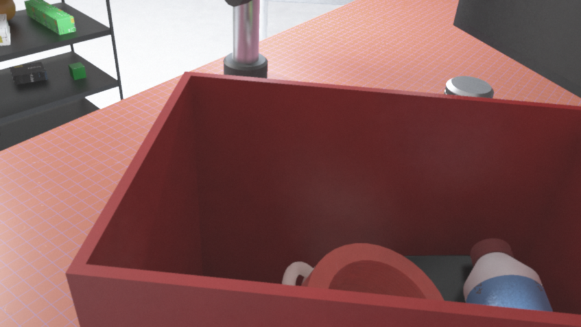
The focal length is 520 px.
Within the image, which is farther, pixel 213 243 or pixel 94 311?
pixel 213 243

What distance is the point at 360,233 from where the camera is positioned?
1.471 feet

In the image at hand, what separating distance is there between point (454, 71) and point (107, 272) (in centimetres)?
84.4

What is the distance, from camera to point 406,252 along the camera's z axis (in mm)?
456

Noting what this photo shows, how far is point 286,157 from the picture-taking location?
1.344 ft

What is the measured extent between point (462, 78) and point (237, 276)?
13.45 inches

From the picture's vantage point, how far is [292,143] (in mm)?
401

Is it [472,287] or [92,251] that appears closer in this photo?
[92,251]

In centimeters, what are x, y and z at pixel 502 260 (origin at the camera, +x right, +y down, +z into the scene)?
(14.8, 6.8, 36.1)

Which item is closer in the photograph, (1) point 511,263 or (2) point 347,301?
(2) point 347,301

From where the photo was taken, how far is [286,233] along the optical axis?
45.5 cm

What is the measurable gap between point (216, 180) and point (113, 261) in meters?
0.178

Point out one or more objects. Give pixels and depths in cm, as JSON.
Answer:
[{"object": "bottle", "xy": [502, 279], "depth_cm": 34.6}]

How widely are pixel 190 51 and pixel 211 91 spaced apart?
7.554 feet

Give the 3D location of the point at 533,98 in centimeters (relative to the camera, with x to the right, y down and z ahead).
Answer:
(40.8, -11.0, 87.2)

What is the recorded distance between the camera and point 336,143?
398 mm

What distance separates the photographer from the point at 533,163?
39.4cm

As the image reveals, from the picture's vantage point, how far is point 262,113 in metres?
0.388
